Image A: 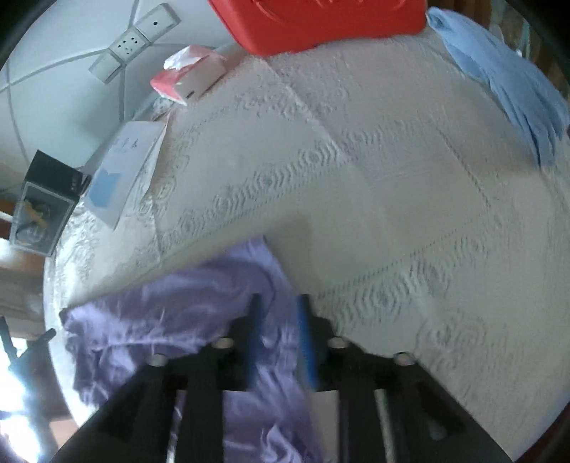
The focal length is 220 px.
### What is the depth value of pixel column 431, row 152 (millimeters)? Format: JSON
{"result_mm": 151}

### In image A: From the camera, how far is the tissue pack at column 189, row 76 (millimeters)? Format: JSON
{"result_mm": 225}

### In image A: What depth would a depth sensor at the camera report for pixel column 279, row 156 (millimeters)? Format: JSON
{"result_mm": 194}

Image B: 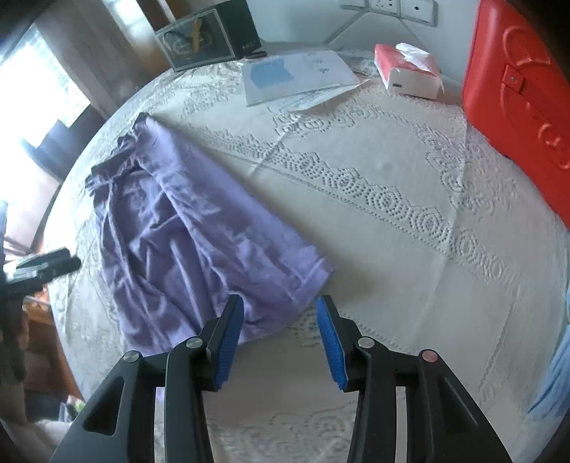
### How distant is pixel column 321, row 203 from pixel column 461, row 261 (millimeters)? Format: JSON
{"result_mm": 159}

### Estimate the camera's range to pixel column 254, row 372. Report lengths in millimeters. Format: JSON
{"result_mm": 169}

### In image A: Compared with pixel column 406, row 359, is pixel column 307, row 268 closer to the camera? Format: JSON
{"result": false}

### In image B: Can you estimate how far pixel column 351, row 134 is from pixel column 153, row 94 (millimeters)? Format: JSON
{"result_mm": 624}

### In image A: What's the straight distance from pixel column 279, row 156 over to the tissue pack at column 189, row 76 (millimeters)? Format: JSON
{"result_mm": 204}

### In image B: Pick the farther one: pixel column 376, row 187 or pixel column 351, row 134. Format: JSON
{"result": "pixel column 351, row 134"}

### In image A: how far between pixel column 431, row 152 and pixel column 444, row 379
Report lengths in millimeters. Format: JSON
{"result_mm": 191}

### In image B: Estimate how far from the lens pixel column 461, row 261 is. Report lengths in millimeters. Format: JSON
{"result_mm": 162}

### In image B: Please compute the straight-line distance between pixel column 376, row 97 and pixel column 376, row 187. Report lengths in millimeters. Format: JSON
{"result_mm": 182}

